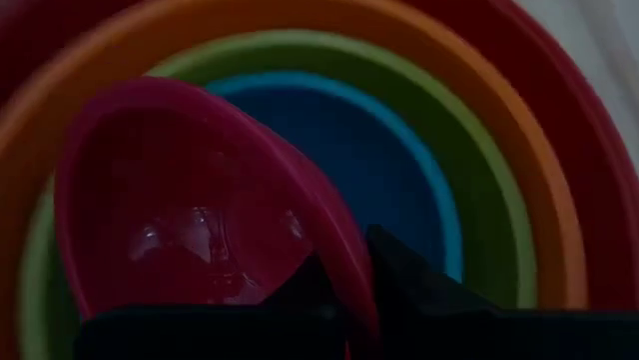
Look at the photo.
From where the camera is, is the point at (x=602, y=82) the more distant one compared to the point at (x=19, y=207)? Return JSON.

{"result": true}

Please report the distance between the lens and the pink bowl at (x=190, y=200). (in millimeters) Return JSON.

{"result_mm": 130}

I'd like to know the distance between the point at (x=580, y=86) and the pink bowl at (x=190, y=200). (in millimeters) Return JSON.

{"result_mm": 154}

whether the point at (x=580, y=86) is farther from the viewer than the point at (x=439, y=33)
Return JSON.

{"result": false}

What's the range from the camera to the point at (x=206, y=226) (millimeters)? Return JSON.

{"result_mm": 132}

